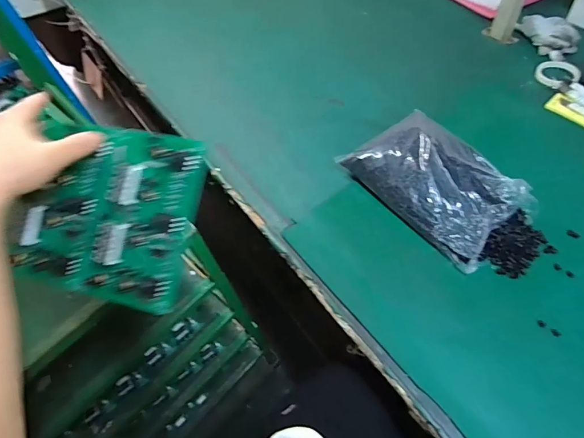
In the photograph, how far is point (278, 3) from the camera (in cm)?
121.9

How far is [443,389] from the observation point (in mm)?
477

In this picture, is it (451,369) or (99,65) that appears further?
(99,65)

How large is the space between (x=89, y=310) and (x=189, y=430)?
0.61 metres

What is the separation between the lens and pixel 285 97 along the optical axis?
40.99 inches

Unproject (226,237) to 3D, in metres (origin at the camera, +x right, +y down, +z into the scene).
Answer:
(-0.212, 0.059, 1.241)

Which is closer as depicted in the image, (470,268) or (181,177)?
(181,177)

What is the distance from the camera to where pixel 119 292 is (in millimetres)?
365

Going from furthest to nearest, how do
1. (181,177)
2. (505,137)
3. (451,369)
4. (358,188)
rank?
(505,137)
(358,188)
(451,369)
(181,177)

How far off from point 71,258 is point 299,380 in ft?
2.87

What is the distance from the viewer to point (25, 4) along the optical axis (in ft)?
6.22

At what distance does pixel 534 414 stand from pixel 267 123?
819 mm

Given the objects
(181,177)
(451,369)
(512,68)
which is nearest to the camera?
(181,177)

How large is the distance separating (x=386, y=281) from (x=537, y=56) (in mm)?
741

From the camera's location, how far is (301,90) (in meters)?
1.12

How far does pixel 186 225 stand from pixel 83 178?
0.13 m

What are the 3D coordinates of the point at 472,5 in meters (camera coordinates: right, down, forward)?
(0.525, -0.616, 1.002)

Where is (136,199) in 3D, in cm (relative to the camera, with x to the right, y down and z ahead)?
(-14.9, -1.9, 37.0)

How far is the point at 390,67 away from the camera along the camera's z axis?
1.04 meters

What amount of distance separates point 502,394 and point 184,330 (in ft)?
1.84

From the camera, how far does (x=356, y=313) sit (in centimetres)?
54.3

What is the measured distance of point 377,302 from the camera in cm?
55.2

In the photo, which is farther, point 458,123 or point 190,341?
point 458,123
